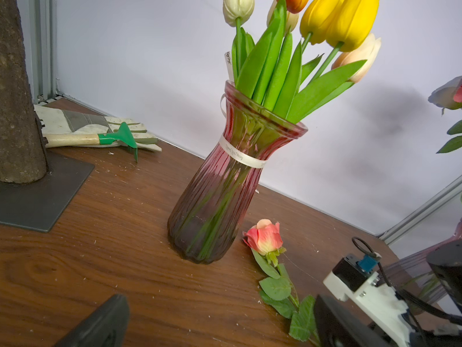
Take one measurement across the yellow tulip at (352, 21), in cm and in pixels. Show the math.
Physical size ≈ 3.1 cm
Endpoints: (338, 12), (369, 31)
Apparent size = sqrt((369 - 338)^2 + (31 - 12)^2) = 36 px
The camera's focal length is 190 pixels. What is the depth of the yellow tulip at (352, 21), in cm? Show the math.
Depth = focal length * physical size / apparent size = 190 * 3.1 / 36 = 16.4 cm
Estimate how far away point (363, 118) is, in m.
0.522
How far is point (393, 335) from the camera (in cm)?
20.8
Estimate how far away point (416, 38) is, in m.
0.430
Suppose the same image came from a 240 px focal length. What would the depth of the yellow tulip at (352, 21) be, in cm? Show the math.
Depth = focal length * physical size / apparent size = 240 * 3.1 / 36 = 20.7 cm
